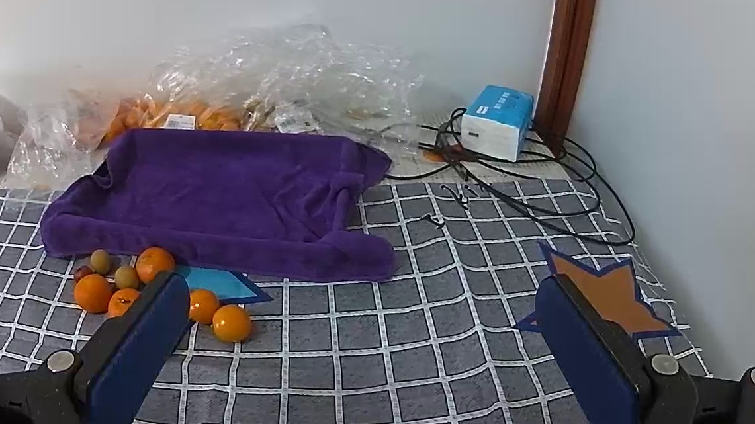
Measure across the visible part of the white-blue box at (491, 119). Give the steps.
Physical span ≈ 9.1 cm
Opposite edges: (466, 111), (526, 131)
Span in the image = √((526 − 466)² + (131 − 111)²) = 63 px
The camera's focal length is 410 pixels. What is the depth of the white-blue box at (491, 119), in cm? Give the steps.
Distance = focal length × physical span / span in the image = 410 × 9.1 / 63 = 59.2 cm
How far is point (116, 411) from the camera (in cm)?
6.1
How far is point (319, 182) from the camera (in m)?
0.505
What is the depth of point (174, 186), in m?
0.482
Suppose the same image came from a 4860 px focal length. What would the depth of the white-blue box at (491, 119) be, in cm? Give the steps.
Distance = focal length × physical span / span in the image = 4860 × 9.1 / 63 = 702.0 cm
